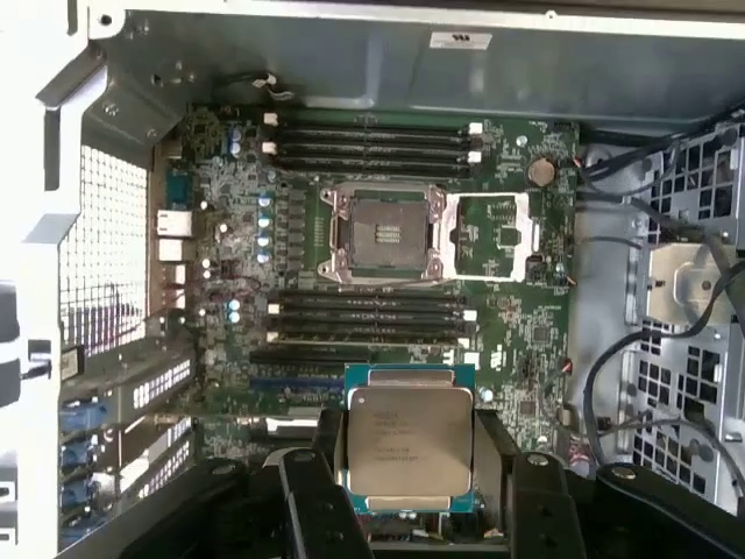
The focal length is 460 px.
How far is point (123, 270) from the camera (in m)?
0.28
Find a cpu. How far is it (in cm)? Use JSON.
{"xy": [411, 440], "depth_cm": 15.7}
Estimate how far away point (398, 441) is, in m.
0.16
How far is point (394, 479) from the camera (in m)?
0.16
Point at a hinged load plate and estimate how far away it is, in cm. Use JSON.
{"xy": [492, 235], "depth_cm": 35.0}
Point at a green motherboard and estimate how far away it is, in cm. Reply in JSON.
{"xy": [512, 316], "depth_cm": 35.5}
